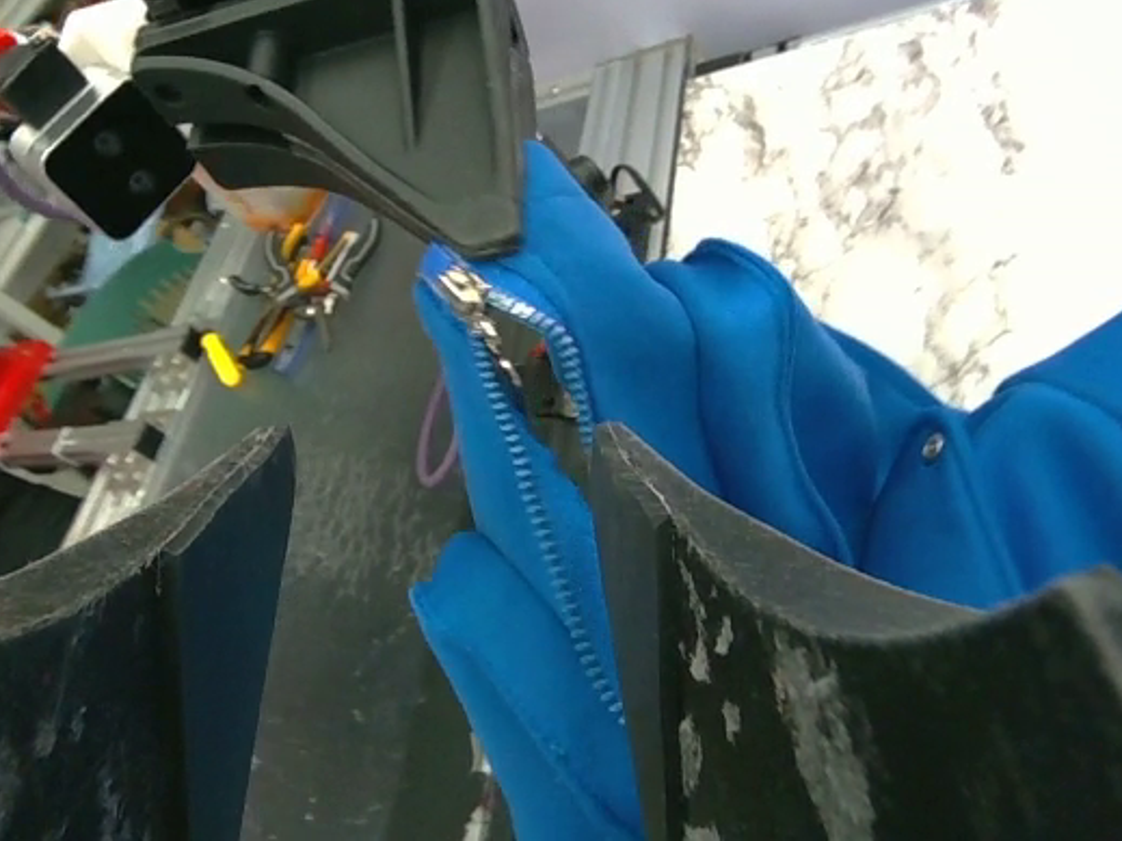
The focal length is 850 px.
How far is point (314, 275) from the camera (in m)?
0.829
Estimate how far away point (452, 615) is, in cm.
22.1
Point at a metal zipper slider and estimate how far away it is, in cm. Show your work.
Pixel: (463, 288)
Edges: (452, 265), (518, 387)
Apparent size = sqrt((518 - 452)^2 + (387 - 265)^2) = 139 px
Actual size: about 2.9 cm
Depth = focal length * actual size / apparent size = 850 * 2.9 / 139 = 17.7 cm
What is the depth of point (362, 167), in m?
0.195
